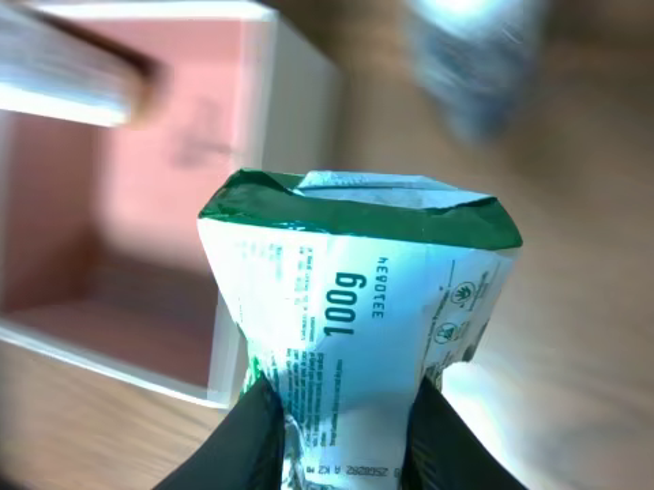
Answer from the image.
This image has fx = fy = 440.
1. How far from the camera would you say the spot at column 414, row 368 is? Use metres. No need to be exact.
0.08 m, roughly.
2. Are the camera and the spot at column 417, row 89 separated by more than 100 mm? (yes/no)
Yes.
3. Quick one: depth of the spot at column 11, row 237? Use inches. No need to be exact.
It's 11 in away.
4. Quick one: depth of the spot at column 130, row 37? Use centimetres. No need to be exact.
Estimated at 26 cm.
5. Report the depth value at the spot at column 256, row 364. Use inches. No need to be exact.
Estimated at 3 in.
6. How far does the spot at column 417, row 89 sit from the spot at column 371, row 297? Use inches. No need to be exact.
The distance is about 9 in.
